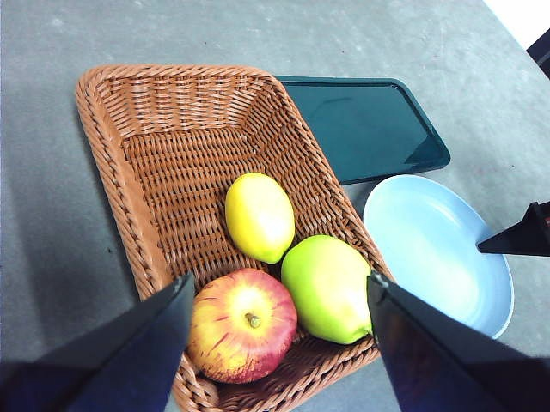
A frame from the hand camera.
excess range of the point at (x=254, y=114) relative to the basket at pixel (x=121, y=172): 0.130 m.
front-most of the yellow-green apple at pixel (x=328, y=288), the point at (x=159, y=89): The yellow-green apple at pixel (x=328, y=288).
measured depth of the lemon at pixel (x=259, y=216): 0.305 m.
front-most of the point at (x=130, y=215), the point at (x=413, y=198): The point at (x=130, y=215).
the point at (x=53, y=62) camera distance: 0.383 m.
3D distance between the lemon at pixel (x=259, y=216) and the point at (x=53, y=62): 0.266 m.
